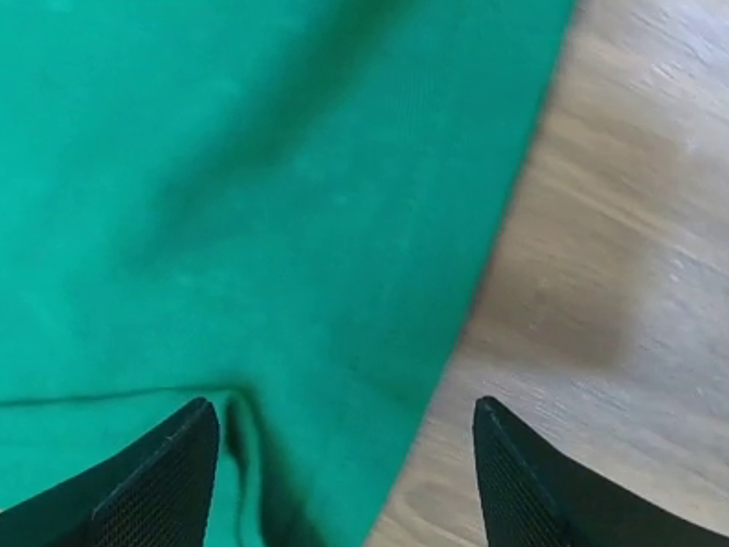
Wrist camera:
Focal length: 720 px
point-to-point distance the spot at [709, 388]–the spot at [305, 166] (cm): 10.1
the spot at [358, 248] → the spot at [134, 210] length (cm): 5.5
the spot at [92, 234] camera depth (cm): 17.8
